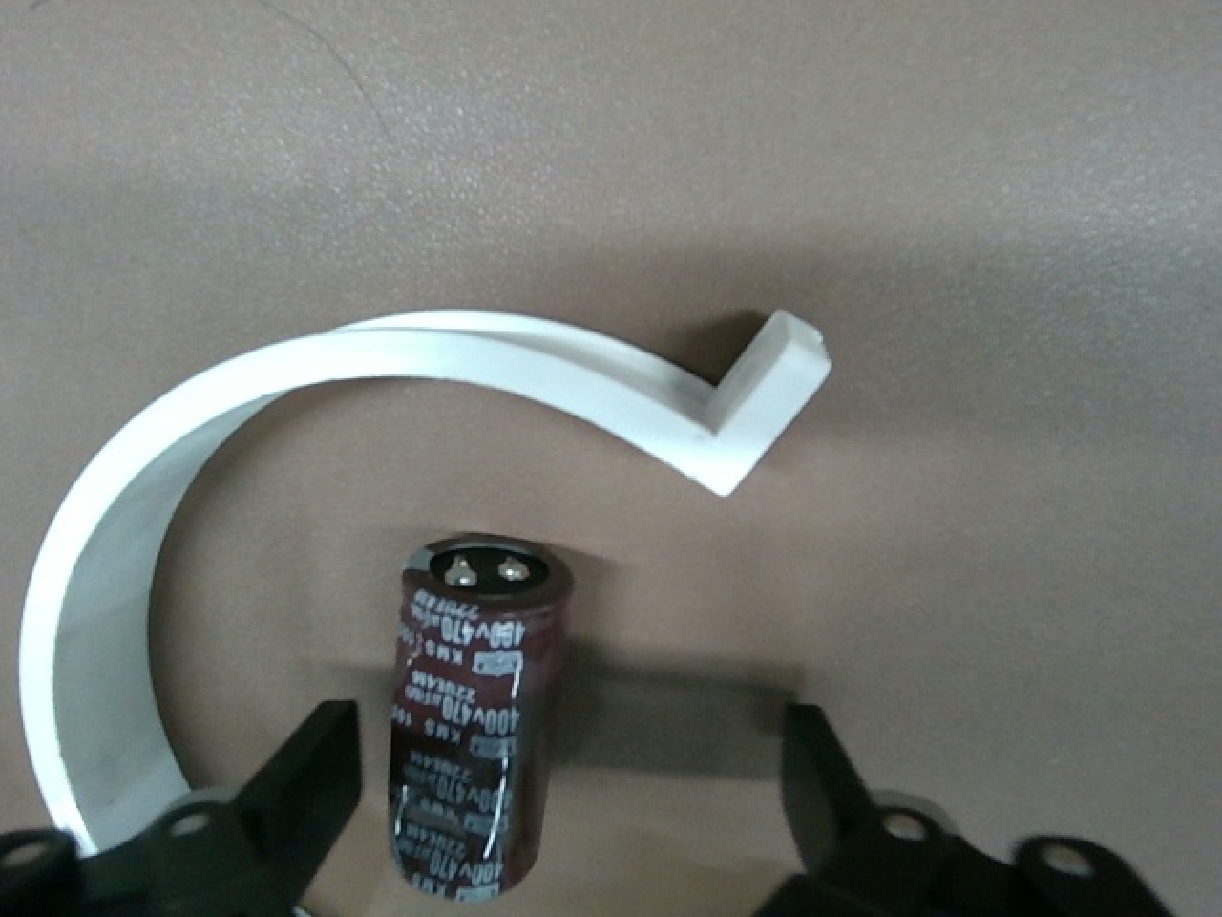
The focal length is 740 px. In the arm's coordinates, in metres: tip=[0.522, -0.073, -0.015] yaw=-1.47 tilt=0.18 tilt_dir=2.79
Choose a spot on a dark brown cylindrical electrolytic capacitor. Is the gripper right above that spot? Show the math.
Dark brown cylindrical electrolytic capacitor: pixel (485, 597)
Where the gripper would land: (570, 746)
Gap right in the picture ~ -0.007 m
Gap up in the picture ~ 0.051 m
Picture right, in the arm's axes = (cos(yaw), sin(yaw)) = (cos(-1.47), sin(-1.47)) = (0.101, -0.995)
Picture up, in the arm's axes = (-sin(yaw), cos(yaw)) = (0.995, 0.101)
Move = gap right * picture right + gap up * picture up = -0.007 * (0.101, -0.995) + 0.051 * (0.995, 0.101) = (0.050, 0.012) m
Target = tip + move = (0.522, -0.073) + (0.050, 0.012) = (0.572, -0.061) m
Length of the move = sqrt(0.050**2 + 0.012**2) = 0.051 m
Lined up (within 0.02 m)? 0.051 >= 0.02, so no
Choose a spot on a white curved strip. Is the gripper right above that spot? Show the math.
White curved strip: pixel (107, 772)
Where the gripper would land: (570, 746)
Gap right in the picture ~ -0.091 m
Gap up in the picture ~ 0.006 m (measured parallel to the ground, though from here the point appears below the landing spot)
Picture right, in the arm's axes = (cos(yaw), sin(yaw)) = (cos(-1.47), sin(-1.47)) = (0.101, -0.995)
Picture up, in the arm's axes = (-sin(yaw), cos(yaw)) = (0.995, 0.101)
Move = gap right * picture right + gap up * picture up = -0.091 * (0.101, -0.995) + 0.006 * (0.995, 0.101) = (-0.003, 0.091) m
Target = tip + move = (0.522, -0.073) + (-0.003, 0.091) = (0.519, 0.018) m
Length of the move = sqrt((-0.003)**2 + 0.091**2) = 0.091 m
Lined up (within 0.02 m)? 0.091 >= 0.02, so no
